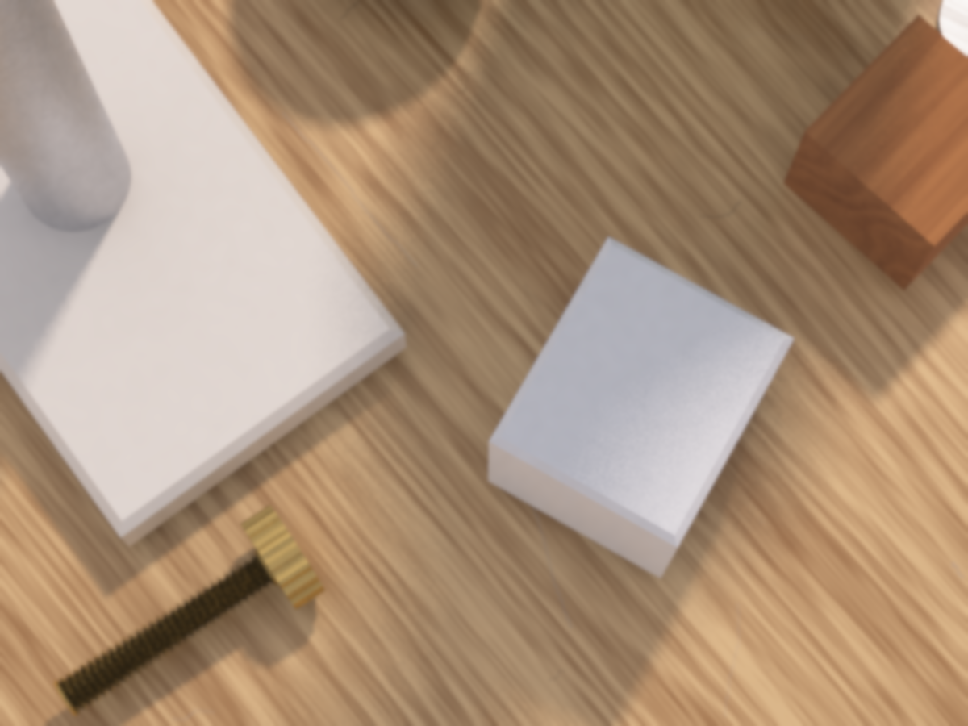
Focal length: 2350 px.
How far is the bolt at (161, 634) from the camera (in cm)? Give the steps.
Actual span ≈ 5.1 cm
Edge pixels: (62, 699), (298, 547)
Span in the image = sqrt((298 - 62)^2 + (699 - 547)^2) = 281 px
Depth = focal length * actual span / span in the image = 2350 * 5.1 / 281 = 42.7 cm
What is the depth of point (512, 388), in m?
0.455
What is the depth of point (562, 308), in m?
0.459
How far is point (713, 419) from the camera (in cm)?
41.2
